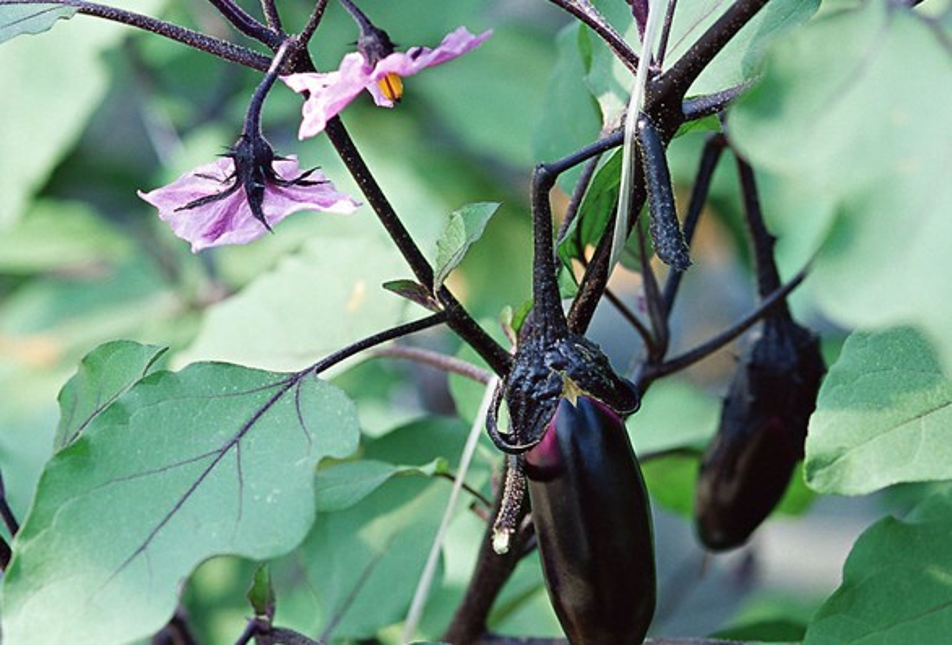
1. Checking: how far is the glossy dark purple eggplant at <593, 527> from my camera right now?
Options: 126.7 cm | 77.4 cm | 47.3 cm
47.3 cm
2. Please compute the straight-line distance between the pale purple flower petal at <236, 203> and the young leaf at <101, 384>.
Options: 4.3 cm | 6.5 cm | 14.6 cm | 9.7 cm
6.5 cm
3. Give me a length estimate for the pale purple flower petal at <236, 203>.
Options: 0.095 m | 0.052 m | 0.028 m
0.052 m
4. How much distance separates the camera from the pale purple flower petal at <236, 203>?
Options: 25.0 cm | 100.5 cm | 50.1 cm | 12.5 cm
50.1 cm
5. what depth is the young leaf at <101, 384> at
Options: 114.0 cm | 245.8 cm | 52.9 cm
52.9 cm
